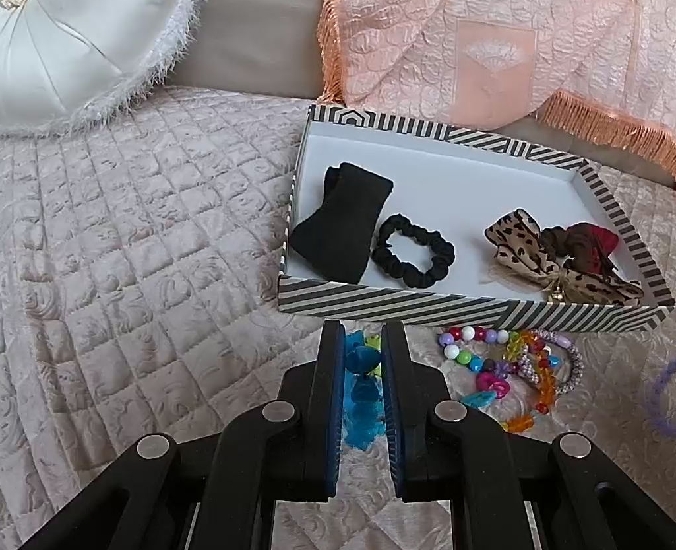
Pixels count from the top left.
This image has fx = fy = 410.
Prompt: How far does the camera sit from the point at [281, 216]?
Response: roughly 32.1 centimeters

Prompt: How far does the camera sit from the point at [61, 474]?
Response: roughly 15.6 centimeters

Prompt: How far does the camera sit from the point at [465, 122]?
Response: roughly 46.0 centimeters

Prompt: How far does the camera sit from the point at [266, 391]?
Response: roughly 21.9 centimeters

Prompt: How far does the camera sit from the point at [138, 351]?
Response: roughly 22.3 centimeters

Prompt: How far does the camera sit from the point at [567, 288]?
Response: roughly 28.8 centimeters

